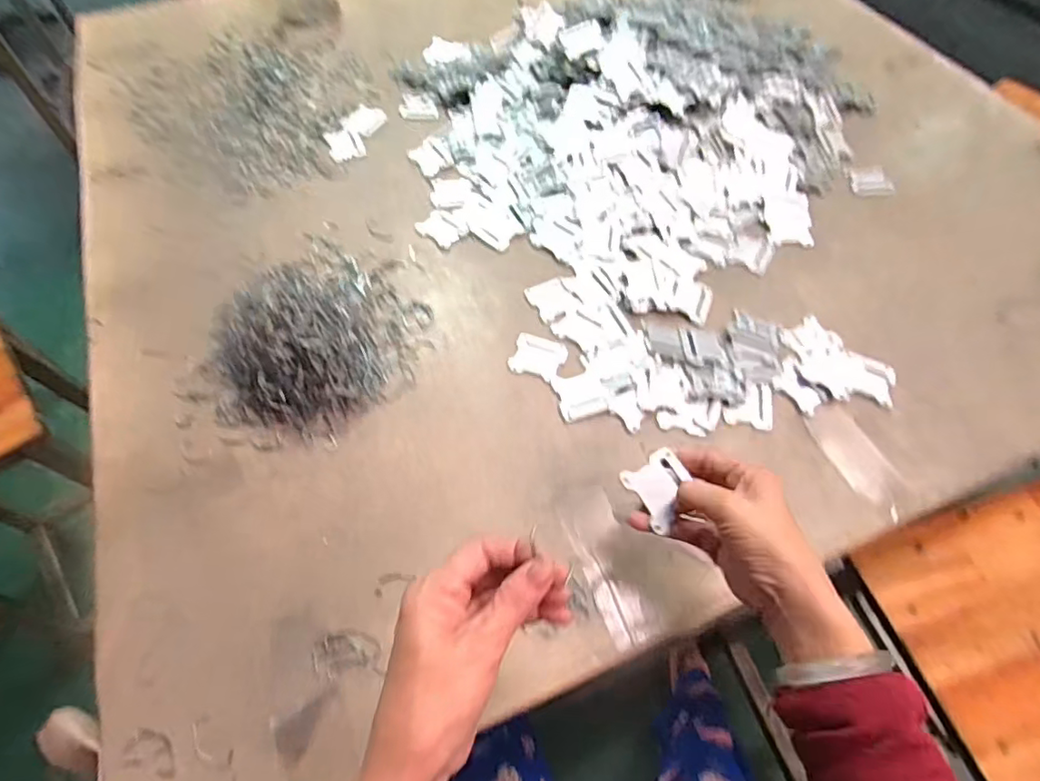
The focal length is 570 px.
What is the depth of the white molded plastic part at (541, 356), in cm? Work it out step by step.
Endpoints: (515, 344), (568, 358)
Physical span: about 5.5 cm
Span in the image = sqrt((568 - 515)^2 + (358 - 344)^2) = 55 px
Distance from the camera = focal length * physical span / span in the image = 570 * 5.5 / 55 = 57.0 cm
